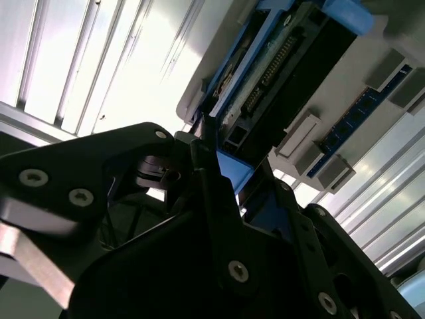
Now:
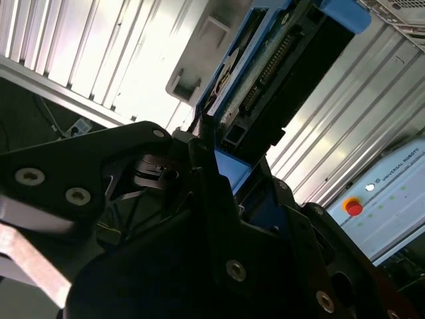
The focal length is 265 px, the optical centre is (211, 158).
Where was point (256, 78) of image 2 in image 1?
moved
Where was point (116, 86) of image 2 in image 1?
[97, 105]
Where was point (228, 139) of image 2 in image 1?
moved
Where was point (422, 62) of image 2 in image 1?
out of view
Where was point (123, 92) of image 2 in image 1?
[108, 115]
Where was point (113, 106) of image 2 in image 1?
hidden
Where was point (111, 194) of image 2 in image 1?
on the gripper
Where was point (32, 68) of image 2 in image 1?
out of view
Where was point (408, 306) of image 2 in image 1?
on the gripper
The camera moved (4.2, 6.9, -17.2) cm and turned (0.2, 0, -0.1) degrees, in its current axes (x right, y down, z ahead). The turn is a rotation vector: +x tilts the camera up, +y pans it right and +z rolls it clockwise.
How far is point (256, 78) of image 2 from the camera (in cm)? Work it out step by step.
Same point in image 1: it moved, so can't triangulate
Depth by eye ≈ 12.1 cm
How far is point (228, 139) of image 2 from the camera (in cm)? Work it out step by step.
Same point in image 1: it moved, so can't triangulate
Depth by eye ≈ 12.8 cm
